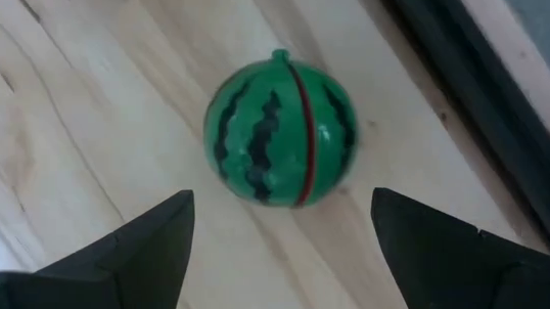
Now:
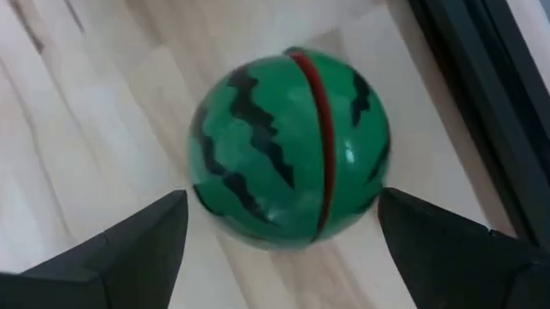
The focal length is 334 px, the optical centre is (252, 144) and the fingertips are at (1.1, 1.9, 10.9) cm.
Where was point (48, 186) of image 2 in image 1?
[66, 130]
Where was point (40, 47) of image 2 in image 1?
[38, 18]
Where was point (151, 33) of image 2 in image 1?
out of view
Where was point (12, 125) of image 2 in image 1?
[29, 84]
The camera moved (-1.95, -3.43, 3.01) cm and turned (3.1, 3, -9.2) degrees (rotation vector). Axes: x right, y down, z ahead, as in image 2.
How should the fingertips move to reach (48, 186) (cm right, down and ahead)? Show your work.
Match in image 1: (66, 130)
Lens distortion: small
Corrected for the turn = (66, 130) rotated by (-3.1, -3, 9.2) degrees = (46, 116)
Shift in y = 116 − 186 = -70 px
Pixels from centre = 116 − 144 = -28 px
Depth = (focal length × move down − pixels from centre × move ahead) / shift = (334 × (-3.43) − (-28) × 3.01) / (-70) = (-1145.62 − (-84.28)) / (-70) = -1061.34 / (-70) = 15.2 cm
Right of the camera ≈ -9.4 cm
Down from the camera ≈ 2.0 cm
Offset = (right, down, depth) − fingertips = (-9.4, 2.0, 15.2) − (1.1, 1.9, 10.9) = (-10.5, 0.1, 4.3) cm
Would the fingertips close on that exact spot? no
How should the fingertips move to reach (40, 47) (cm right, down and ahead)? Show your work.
Match in image 1: (38, 18)
Lens distortion: small
Corrected for the turn = (38, 18) rotated by (-3.1, -3, 9.2) degrees = (40, 0)
Shift in y = 0 − 47 = -47 px
Pixels from centre = 0 − 144 = -144 px
Depth = (focal length × move down − pixels from centre × move ahead) / shift = (334 × (-3.43) − (-144) × 3.01) / (-47) = (-1145.62 − (-433.44)) / (-47) = -712.18 / (-47) = 15.2 cm
Right of the camera ≈ -9.8 cm
Down from the camera ≈ -4.5 cm
Offset = (right, down, depth) − fingertips = (-9.8, -4.5, 15.2) − (1.1, 1.9, 10.9) = (-10.9, -6.4, 4.3) cm
Would the fingertips close on that exact spot? no
